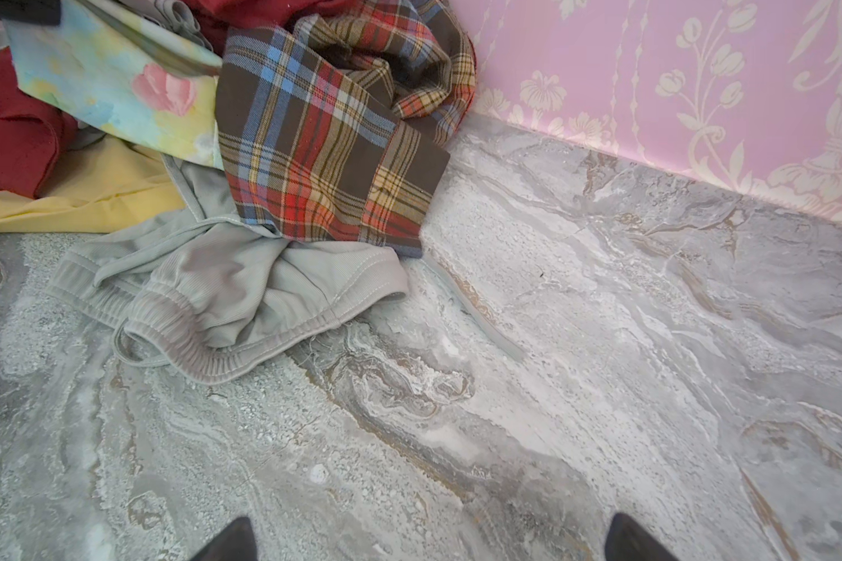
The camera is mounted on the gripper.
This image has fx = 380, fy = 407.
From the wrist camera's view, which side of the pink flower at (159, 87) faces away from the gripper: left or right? left
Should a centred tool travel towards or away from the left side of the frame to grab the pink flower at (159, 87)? towards
